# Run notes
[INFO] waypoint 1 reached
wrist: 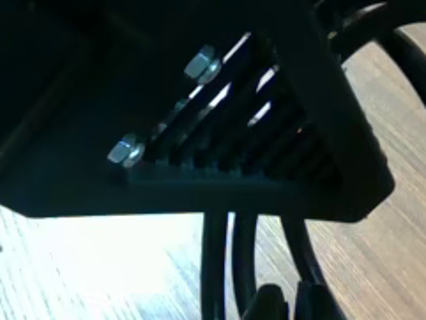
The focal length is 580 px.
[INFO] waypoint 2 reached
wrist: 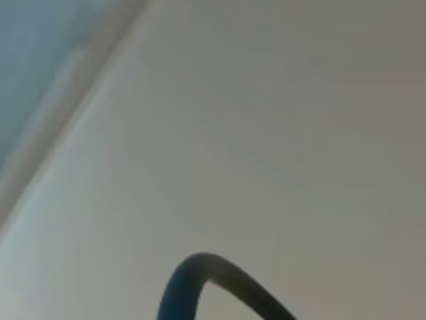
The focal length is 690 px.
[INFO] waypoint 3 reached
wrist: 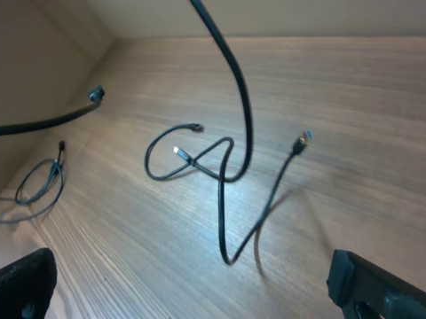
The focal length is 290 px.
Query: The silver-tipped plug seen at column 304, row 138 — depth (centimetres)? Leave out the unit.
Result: 42.7
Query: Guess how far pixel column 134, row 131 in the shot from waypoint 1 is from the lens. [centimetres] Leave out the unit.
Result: 9.8
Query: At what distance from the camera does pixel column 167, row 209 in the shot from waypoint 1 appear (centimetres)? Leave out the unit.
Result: 11.3
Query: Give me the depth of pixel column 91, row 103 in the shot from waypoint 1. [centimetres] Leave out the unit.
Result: 8.9
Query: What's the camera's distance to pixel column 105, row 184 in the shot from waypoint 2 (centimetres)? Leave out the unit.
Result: 66.5
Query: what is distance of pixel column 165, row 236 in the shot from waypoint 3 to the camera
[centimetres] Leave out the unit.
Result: 45.7
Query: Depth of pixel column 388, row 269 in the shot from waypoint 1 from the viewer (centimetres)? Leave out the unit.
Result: 46.2
